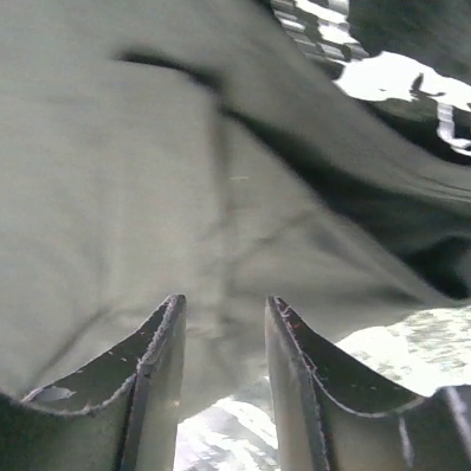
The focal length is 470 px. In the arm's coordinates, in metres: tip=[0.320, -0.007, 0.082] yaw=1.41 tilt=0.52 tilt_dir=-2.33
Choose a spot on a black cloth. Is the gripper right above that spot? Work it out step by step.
Black cloth: pixel (86, 141)
Going straight down, the gripper lands at: (292, 212)
Gap right in the picture ≈ -0.105 m
Gap up in the picture ≈ 0.017 m
Picture right, in the arm's axes = (cos(yaw), sin(yaw)) = (cos(1.41), sin(1.41)) = (0.160, 0.987)
Picture up, in the arm's axes = (-sin(yaw), cos(yaw)) = (-0.987, 0.160)
Move = gap right × picture right + gap up × picture up = -0.105 × (0.160, 0.987) + 0.017 × (-0.987, 0.160) = (-0.034, -0.101) m
New position = tip + move = (0.320, -0.007) + (-0.034, -0.101) = (0.286, -0.108) m
Distance to move = √((-0.034)² + (-0.101)²) = 0.107 m
Lined up (within 0.02 m)? 0.107 ≥ 0.02, so no
